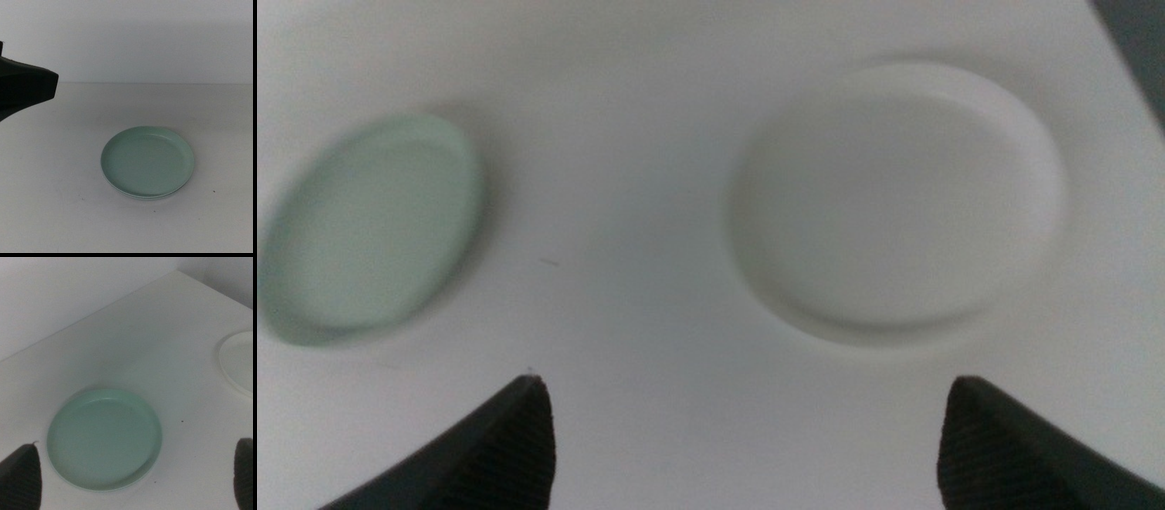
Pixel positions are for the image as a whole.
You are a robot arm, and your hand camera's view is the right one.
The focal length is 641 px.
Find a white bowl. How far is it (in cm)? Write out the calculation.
Position in the image: (903, 198)
Endpoints: (741, 271), (1050, 130)
Size in pixels = √((1050 - 741)² + (271 - 130)²) = 340 px
True size ≈ 18.9 cm
Distance = focal length · true size / size in pixels = 641 · 18.9 / 340 = 35.6 cm
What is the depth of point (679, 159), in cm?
42.9
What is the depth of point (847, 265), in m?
0.366
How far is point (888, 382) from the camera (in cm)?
34.0
